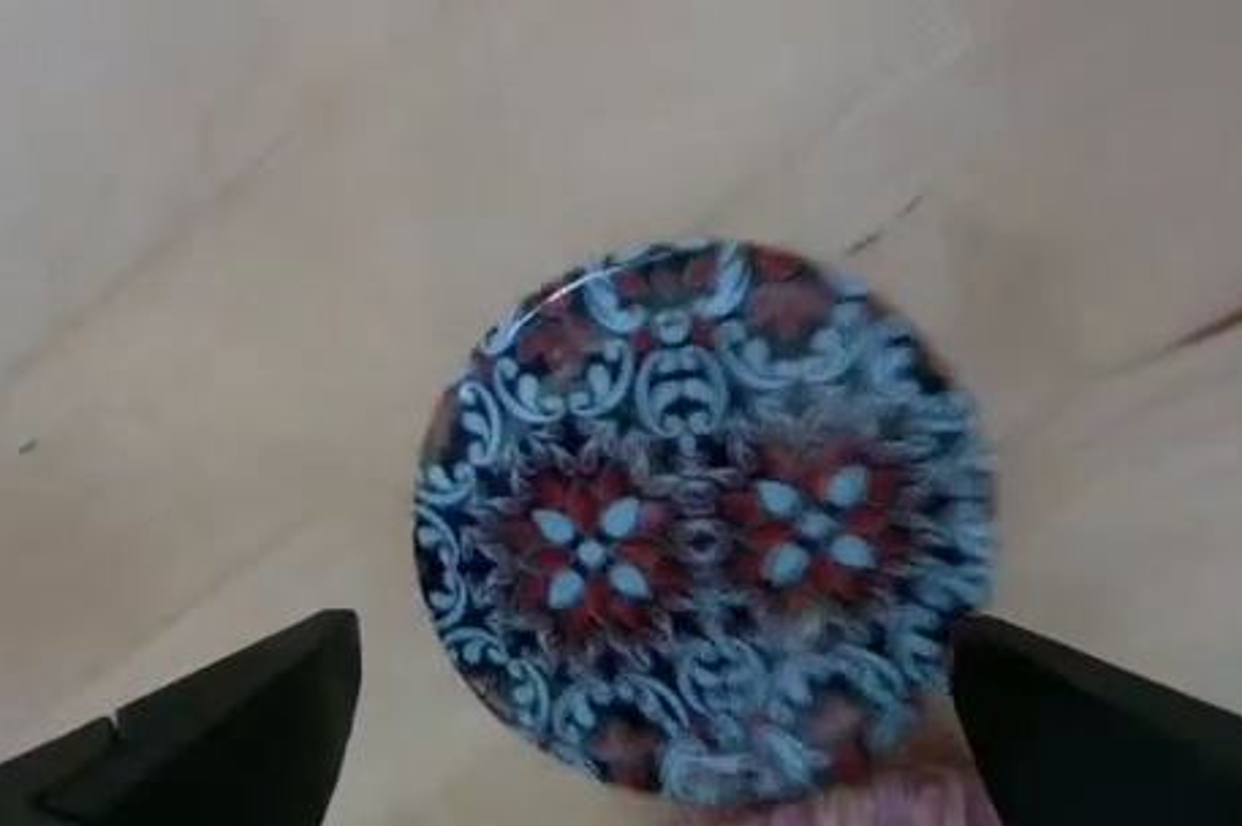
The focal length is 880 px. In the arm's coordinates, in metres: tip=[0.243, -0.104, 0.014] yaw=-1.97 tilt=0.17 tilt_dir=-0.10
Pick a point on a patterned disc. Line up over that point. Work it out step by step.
Patterned disc: at (705, 523)
Where the gripper would land: (652, 650)
Gap right in the image ≈ 0.005 m
Gap up in the image ≈ 0.018 m
Image right, in the arm's axes = (cos(yaw), sin(yaw)) = (cos(-1.97), sin(-1.97)) = (-0.389, -0.921)
Image up, in the arm's axes = (-sin(yaw), cos(yaw)) = (0.921, -0.389)
Move = gap right × image right + gap up × image up = 0.005 × (-0.389, -0.921) + 0.018 × (0.921, -0.389) = (0.015, -0.012) m
Target = tip + move = (0.243, -0.104) + (0.015, -0.012) = (0.258, -0.116) m
Length of the move = √(0.015² + (-0.012)²) = 0.019 m
Lined up already (within 0.02 m)? 0.019 < 0.02, so yes
